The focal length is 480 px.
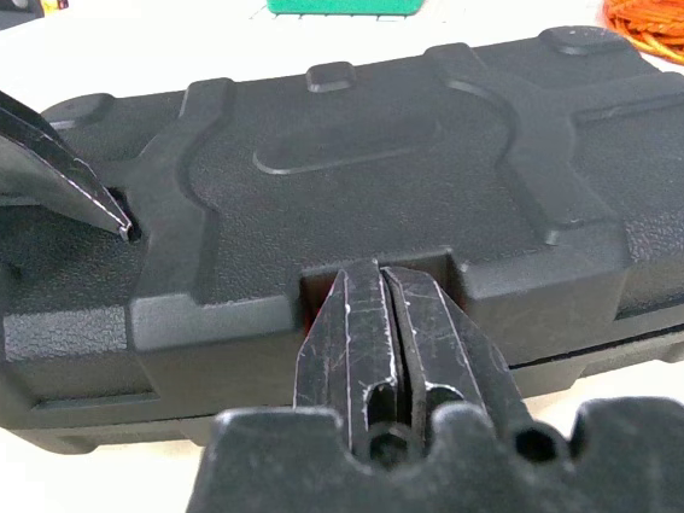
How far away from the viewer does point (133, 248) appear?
0.403 feet

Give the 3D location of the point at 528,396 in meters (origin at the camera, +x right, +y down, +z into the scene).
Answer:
(0.053, 0.040, 0.134)

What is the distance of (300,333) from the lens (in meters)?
0.10

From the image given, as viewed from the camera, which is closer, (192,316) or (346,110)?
(192,316)

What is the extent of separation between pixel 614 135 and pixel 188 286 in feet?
0.41

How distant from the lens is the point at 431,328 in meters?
0.07

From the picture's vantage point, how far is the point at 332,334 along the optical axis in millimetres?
73

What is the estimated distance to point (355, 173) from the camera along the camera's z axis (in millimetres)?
135

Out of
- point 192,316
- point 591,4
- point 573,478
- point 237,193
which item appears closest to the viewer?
point 573,478

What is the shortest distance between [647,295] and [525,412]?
2.95 inches

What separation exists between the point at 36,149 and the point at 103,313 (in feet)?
0.18

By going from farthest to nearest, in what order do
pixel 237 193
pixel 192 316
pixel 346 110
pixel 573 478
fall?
pixel 346 110 > pixel 237 193 > pixel 192 316 > pixel 573 478

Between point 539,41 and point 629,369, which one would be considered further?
point 539,41

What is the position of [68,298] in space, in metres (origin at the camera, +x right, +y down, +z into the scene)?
(-0.064, 0.010, 0.111)

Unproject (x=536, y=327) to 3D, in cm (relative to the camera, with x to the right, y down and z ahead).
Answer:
(4.6, 1.7, 11.1)

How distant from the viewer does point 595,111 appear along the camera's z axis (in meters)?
0.14

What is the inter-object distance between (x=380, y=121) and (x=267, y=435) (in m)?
0.13

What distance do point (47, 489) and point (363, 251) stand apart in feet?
0.43

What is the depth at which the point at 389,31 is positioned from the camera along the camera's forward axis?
43.5cm

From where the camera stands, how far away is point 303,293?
0.355 feet

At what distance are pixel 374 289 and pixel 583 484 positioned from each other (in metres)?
0.05

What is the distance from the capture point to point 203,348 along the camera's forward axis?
104mm
